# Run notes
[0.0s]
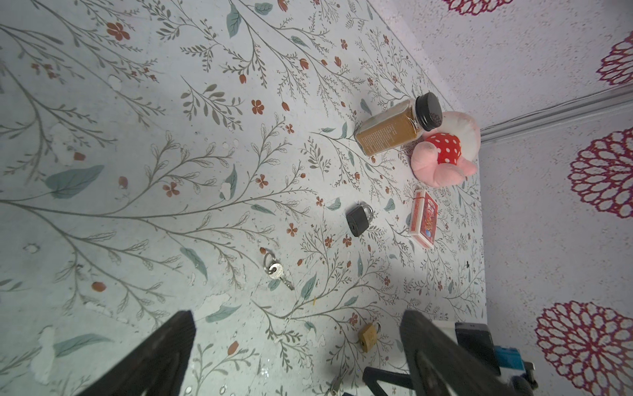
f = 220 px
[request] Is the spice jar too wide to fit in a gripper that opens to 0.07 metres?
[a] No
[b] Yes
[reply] [a] No
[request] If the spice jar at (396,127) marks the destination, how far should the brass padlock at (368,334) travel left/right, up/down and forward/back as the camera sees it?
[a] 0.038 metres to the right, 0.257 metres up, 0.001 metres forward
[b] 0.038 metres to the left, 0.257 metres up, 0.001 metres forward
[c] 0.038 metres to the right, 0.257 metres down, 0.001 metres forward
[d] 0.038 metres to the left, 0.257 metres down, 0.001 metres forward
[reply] [a] 0.038 metres to the right, 0.257 metres up, 0.001 metres forward
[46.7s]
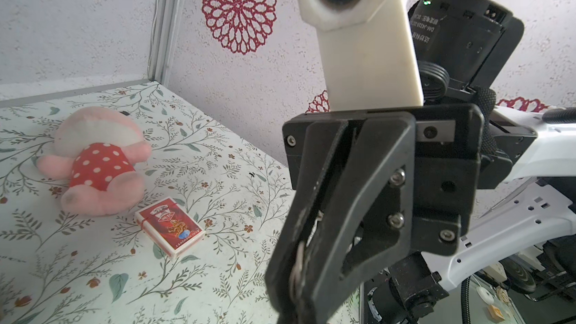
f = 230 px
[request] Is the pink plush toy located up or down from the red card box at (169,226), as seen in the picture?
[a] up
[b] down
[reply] [a] up
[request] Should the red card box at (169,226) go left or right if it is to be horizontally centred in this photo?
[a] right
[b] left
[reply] [a] right
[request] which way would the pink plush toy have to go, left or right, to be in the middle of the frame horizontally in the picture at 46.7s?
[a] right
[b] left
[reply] [a] right
